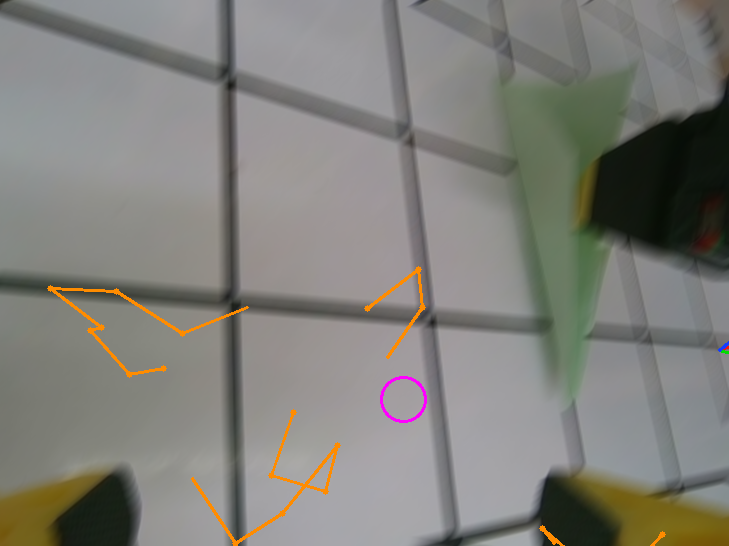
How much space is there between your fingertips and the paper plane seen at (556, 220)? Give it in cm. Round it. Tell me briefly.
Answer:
The distance from the fingertips to the paper plane seen at (556, 220) is 24 centimetres.
